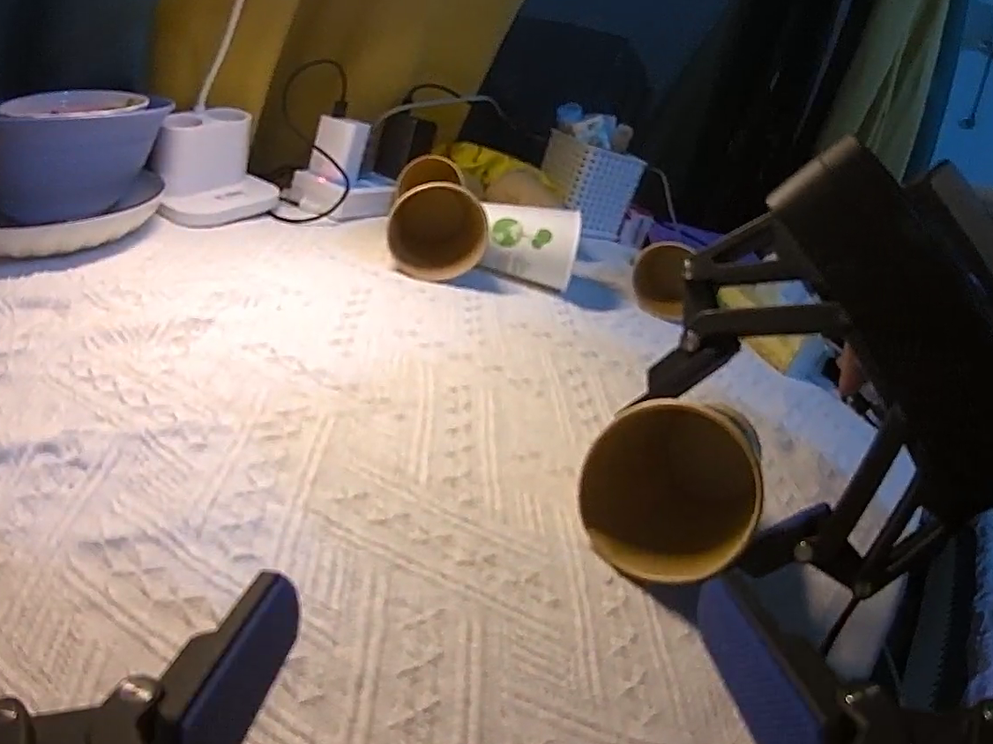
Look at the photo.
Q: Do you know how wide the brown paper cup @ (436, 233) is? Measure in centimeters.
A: 7.3 centimeters
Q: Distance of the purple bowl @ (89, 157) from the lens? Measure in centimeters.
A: 22.6 centimeters
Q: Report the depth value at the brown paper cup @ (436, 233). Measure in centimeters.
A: 38.5 centimeters
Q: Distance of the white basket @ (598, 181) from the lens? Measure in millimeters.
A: 587 millimeters
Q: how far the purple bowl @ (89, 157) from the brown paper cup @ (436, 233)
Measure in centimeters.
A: 25.9 centimeters
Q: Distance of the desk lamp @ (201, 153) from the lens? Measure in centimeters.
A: 33.6 centimeters
